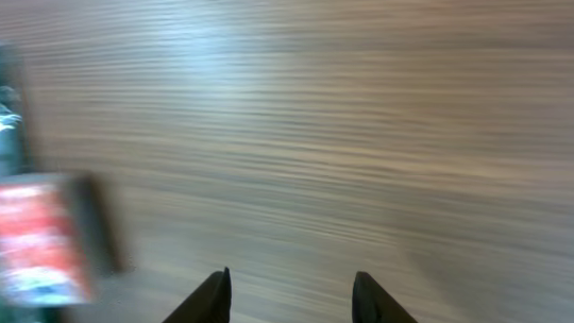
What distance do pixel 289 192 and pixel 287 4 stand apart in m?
0.079

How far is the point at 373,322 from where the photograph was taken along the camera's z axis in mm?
72

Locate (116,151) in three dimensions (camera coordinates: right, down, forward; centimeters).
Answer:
(-9.3, -0.5, 18.8)

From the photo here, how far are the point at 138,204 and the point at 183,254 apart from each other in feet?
0.122

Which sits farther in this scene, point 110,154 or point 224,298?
point 110,154

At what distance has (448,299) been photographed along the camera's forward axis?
0.143 meters

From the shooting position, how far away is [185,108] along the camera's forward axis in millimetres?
165

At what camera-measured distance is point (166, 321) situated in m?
0.066

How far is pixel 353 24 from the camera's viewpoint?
0.130 m

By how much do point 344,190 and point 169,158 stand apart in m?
0.090

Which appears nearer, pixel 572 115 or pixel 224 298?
pixel 224 298

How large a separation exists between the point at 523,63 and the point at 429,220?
65 mm

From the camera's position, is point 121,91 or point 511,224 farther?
point 121,91

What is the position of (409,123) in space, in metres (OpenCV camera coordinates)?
(0.047, -0.014, 0.131)

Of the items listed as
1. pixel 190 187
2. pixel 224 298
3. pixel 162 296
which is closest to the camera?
pixel 224 298

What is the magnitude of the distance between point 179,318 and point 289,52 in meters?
0.108

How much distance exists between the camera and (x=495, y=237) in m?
0.130

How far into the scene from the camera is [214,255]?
18.2 cm

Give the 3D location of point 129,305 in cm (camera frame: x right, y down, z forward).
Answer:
(-9.9, 9.0, 21.6)

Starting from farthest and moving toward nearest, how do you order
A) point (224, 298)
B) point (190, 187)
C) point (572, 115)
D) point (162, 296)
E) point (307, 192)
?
point (162, 296), point (190, 187), point (307, 192), point (572, 115), point (224, 298)

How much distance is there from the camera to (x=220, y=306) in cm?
8.3

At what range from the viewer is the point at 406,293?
149 mm

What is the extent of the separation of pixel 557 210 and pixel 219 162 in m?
0.138
